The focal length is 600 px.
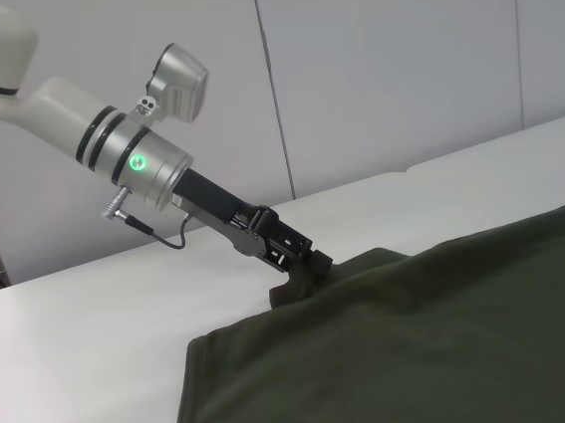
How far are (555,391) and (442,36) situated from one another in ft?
2.062

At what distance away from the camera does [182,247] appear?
29.59 inches

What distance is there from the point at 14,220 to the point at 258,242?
405 millimetres

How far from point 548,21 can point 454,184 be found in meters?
0.337

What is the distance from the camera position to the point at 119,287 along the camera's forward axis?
69.6 centimetres

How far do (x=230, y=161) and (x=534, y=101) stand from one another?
19.47 inches

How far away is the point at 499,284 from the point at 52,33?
580mm

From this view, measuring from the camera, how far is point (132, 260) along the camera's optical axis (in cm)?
76.9

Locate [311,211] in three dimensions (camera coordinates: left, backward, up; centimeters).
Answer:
(-3.9, -80.9, 0.0)

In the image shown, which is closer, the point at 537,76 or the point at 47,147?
the point at 47,147

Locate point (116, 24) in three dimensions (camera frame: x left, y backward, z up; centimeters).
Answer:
(20.5, -75.0, 23.0)

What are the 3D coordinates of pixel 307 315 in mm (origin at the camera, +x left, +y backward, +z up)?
(-22, -521, -90)

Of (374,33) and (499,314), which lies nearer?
(499,314)

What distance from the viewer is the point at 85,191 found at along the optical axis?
80.7 centimetres

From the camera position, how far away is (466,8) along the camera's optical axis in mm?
881

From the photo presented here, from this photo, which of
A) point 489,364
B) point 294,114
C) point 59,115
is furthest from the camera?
point 294,114

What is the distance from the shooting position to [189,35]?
2.559 feet

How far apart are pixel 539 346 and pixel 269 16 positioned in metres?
0.552

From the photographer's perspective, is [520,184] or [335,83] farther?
[335,83]

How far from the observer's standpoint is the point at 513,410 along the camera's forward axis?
369 millimetres

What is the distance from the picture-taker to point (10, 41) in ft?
1.586

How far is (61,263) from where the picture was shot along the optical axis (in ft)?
2.704

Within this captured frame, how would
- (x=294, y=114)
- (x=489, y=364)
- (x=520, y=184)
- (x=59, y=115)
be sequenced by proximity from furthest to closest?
(x=294, y=114)
(x=520, y=184)
(x=59, y=115)
(x=489, y=364)
